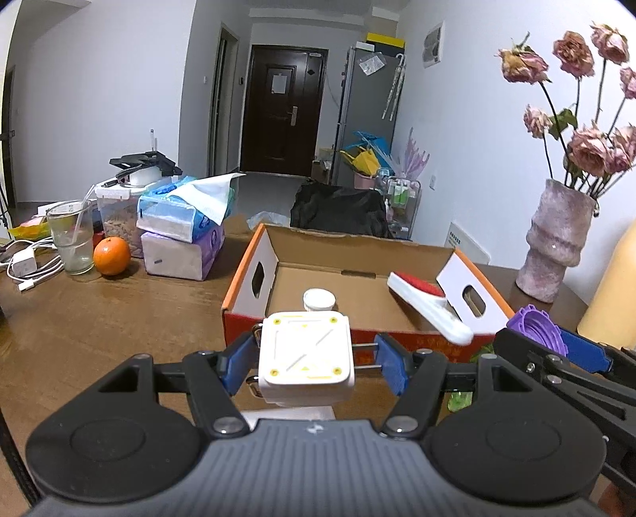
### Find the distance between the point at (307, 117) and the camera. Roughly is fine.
411 centimeters

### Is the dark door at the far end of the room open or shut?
The dark door at the far end is shut.

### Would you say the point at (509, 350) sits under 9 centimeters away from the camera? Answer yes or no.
No

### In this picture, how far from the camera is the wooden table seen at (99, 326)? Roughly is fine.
29 centimeters

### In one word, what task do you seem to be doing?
Packing

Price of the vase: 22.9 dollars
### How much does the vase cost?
The vase costs 22.9 dollars.

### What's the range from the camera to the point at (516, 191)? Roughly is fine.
92 centimeters

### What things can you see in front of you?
I can see a cardboard box, a white-handled brush, a small white bottle, an orange, a drinking glass, tissue packs and a vase of pink flowers on a table, with a fridge and a door behind.

